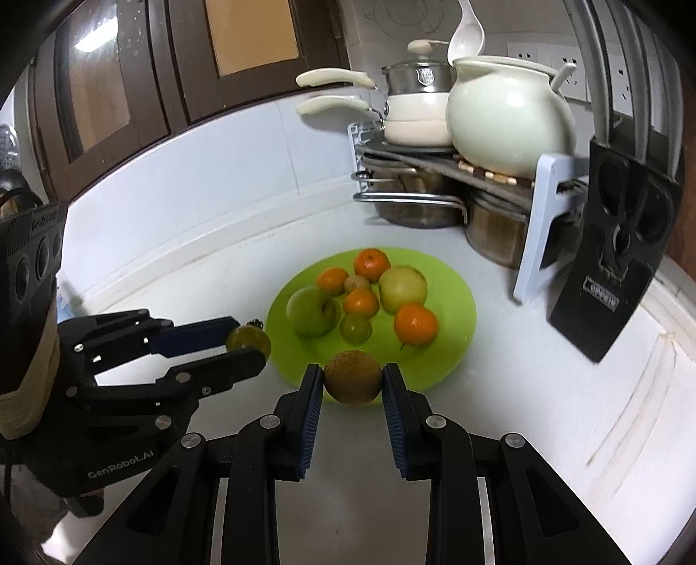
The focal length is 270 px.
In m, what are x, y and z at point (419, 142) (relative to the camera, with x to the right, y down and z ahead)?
(0.097, -0.225, 0.331)

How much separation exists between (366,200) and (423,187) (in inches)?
3.43

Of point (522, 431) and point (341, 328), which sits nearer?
point (522, 431)

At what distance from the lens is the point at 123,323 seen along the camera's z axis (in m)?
0.122

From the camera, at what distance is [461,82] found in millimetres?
192

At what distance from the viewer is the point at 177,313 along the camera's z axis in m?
0.355

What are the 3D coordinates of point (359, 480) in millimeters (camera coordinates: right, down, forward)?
(6, 134, 166)

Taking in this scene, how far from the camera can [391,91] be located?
0.327 m

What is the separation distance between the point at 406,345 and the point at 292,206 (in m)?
0.381

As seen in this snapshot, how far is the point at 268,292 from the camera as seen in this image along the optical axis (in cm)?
35.5

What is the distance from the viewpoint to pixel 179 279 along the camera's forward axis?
1.423 ft

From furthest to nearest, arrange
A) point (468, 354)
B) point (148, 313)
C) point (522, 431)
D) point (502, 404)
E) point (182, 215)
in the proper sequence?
point (182, 215), point (468, 354), point (502, 404), point (522, 431), point (148, 313)

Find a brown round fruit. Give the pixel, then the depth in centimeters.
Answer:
(353, 377), 10.8 centimeters

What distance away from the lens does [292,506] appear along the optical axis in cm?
15.3

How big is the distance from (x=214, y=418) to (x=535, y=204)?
13.88 inches

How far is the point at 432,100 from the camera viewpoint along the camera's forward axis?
28.7 centimetres

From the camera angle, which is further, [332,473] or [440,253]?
[440,253]
